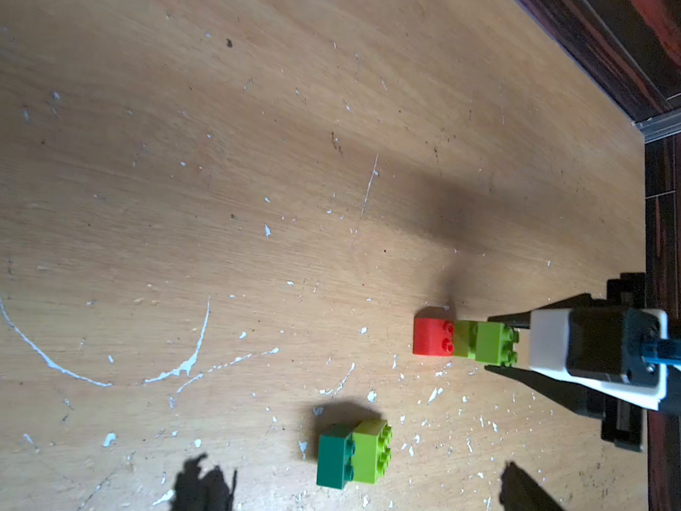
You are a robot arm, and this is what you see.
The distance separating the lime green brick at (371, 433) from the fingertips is 6.4 in.
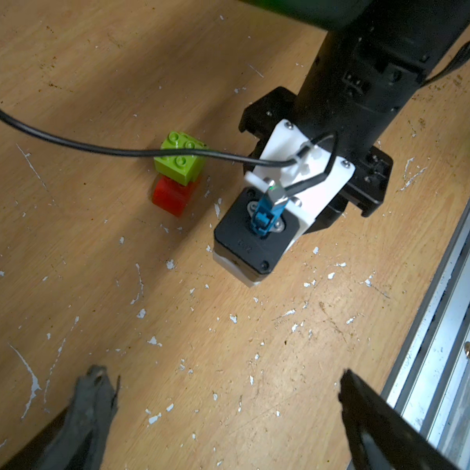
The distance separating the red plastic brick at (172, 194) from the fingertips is 7.6 in.
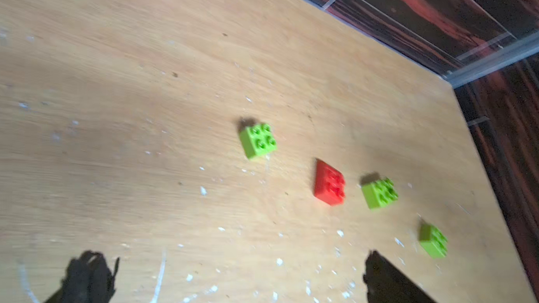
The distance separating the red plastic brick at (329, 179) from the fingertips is 10.7 in.
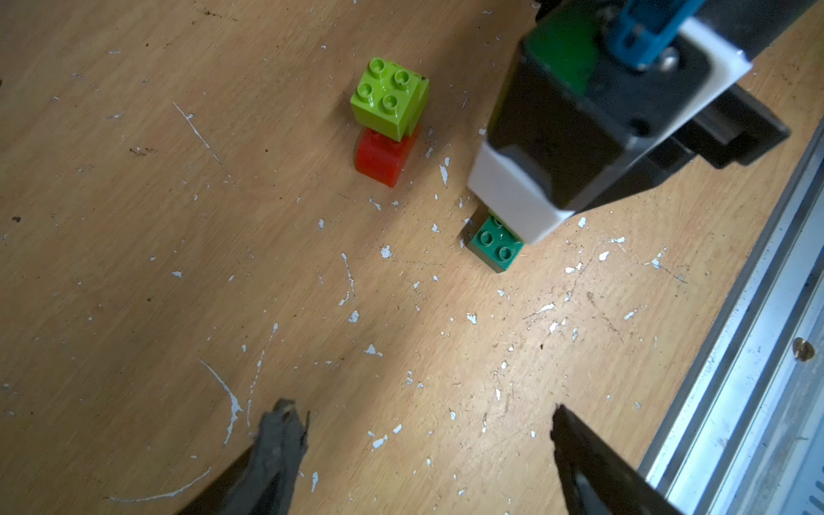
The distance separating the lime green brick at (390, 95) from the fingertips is 6.2 in.
